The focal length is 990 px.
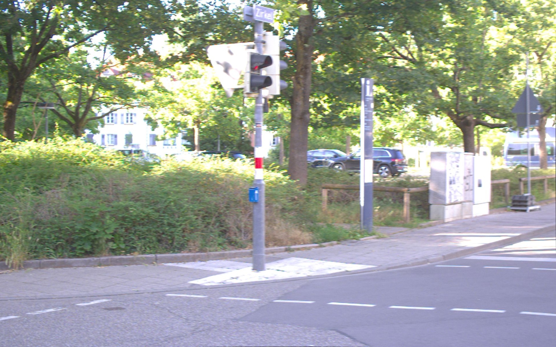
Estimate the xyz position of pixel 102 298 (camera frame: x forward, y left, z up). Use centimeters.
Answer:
(1130, 198, -146)

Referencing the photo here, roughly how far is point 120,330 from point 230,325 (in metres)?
1.02

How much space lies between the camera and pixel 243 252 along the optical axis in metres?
14.5

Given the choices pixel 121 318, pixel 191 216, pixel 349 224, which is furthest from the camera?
pixel 349 224

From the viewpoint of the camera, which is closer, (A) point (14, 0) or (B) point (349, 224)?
(B) point (349, 224)

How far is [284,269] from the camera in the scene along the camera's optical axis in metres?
13.6

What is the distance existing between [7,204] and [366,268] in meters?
5.41

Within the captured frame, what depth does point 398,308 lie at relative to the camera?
33.2 feet

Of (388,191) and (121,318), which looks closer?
(121,318)

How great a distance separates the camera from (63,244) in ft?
43.8

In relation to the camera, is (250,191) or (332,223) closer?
(250,191)

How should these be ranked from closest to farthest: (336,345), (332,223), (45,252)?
(336,345) < (45,252) < (332,223)

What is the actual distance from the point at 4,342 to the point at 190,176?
23.0 feet

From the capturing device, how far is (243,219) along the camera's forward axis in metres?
15.0

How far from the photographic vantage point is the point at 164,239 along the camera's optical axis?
13.9 meters

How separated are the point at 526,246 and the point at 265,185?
479cm

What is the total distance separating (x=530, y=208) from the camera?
24.6 m

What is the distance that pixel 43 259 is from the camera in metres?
13.2

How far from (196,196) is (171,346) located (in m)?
6.39

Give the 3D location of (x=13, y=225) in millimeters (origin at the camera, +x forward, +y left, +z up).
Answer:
(13813, 3655, -773)

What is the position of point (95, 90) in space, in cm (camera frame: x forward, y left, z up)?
(3930, 717, 314)

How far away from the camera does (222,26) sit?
21414mm

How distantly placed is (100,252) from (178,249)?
1134 mm
